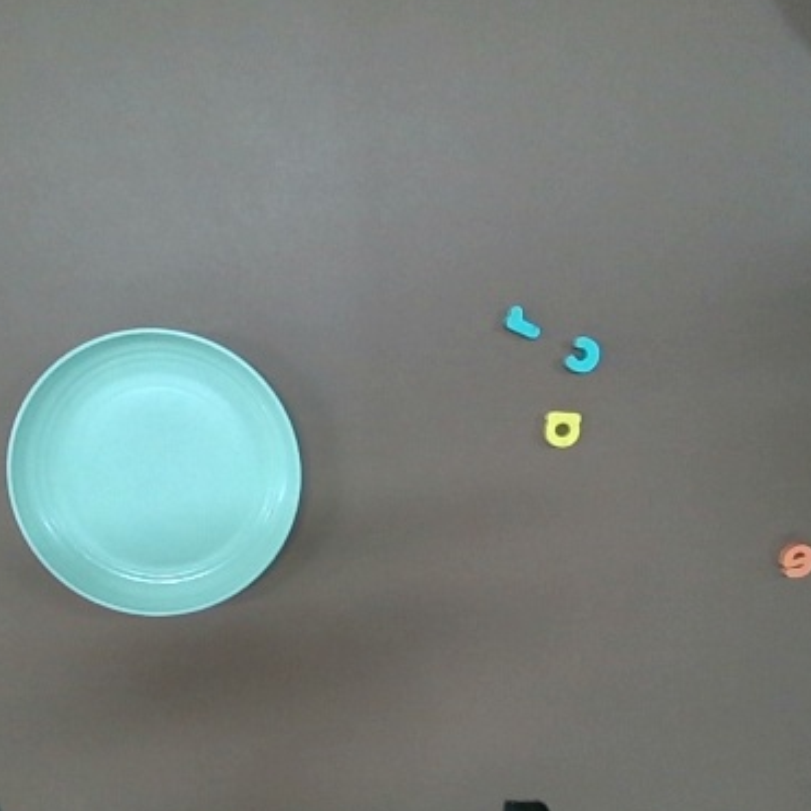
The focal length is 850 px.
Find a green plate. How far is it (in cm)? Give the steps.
Pixel: (154, 466)
Edges: (7, 472), (300, 472)
Span in the image = 300 - 7 = 293 px
Physical span ≈ 19.8 cm
Depth = focal length * physical span / span in the image = 850 * 19.8 / 293 = 57.4 cm
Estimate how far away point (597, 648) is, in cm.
64.7
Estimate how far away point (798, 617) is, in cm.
65.1
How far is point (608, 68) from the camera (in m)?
0.565
